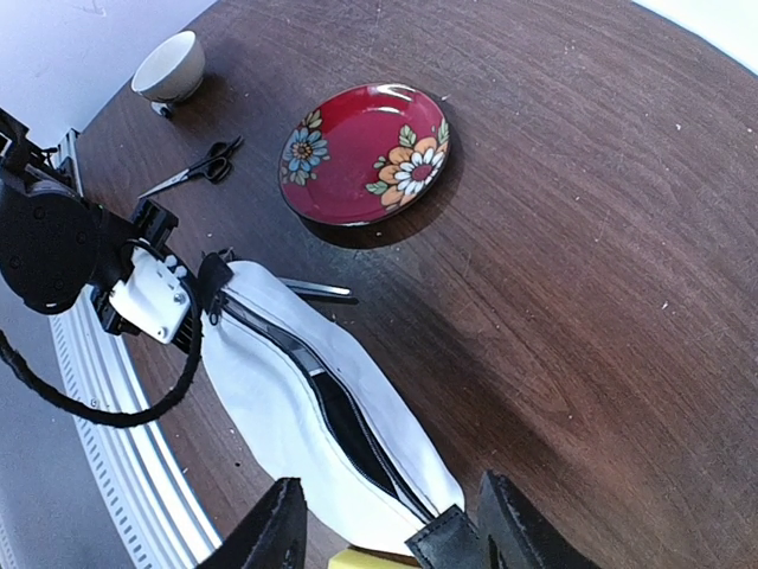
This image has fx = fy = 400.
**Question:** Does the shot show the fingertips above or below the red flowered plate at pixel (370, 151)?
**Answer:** below

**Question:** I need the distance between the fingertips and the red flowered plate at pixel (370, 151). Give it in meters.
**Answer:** 0.308 m

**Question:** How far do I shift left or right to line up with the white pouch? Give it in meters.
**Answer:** 0.031 m to the left

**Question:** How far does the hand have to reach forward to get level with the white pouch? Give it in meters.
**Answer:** 0.079 m

